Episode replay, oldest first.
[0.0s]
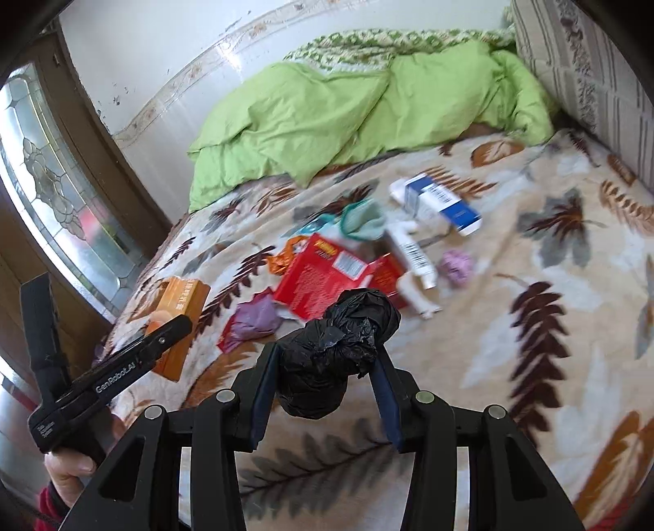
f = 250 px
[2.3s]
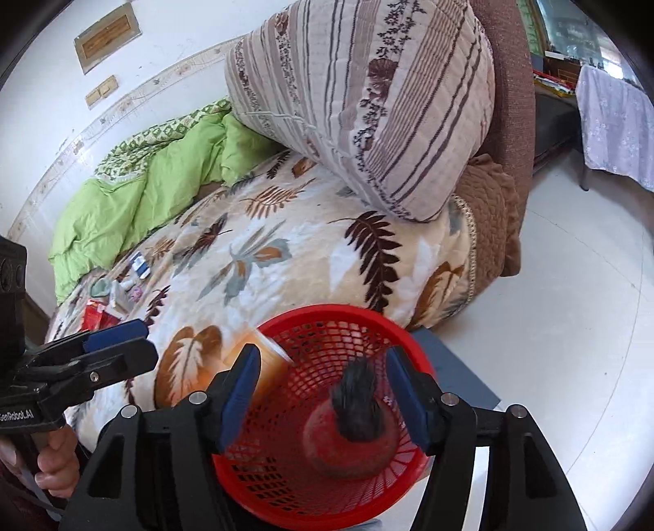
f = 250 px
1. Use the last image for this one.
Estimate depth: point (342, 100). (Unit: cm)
22.2 cm
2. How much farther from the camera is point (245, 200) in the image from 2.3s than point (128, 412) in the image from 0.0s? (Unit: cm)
29.3 cm
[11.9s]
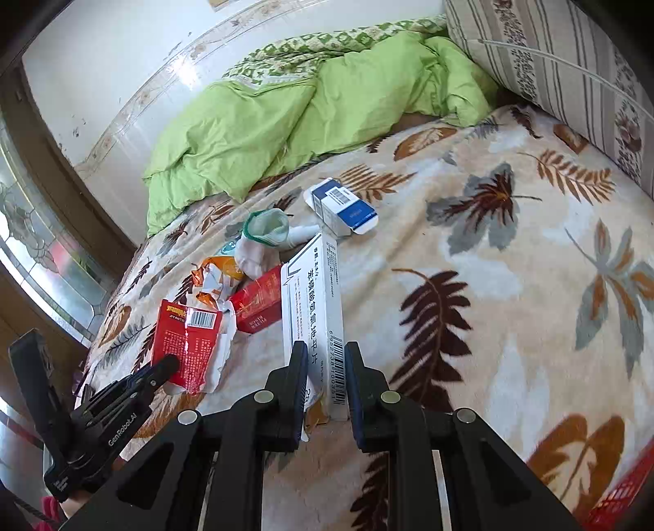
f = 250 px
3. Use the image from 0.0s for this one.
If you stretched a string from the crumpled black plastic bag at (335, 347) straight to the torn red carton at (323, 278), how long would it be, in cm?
13.7 cm
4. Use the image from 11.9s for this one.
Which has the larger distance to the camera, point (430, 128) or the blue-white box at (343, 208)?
Point (430, 128)
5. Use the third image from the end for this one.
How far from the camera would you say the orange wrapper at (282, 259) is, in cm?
28.7 cm
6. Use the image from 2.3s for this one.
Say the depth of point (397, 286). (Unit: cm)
30.0 cm
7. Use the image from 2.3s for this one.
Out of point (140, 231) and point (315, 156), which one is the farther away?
Point (140, 231)
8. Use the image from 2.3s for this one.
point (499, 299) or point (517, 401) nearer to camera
Point (517, 401)
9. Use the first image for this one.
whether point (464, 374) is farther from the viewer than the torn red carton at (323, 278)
No
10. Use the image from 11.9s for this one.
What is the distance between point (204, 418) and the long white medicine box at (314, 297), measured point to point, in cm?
8.5 cm
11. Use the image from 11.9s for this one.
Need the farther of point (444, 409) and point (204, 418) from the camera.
Point (444, 409)
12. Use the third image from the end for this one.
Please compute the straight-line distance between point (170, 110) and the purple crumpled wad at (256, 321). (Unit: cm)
109.2 cm
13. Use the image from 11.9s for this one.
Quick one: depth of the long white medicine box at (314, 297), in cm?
13.7 cm
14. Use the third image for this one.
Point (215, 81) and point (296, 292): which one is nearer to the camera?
Point (296, 292)
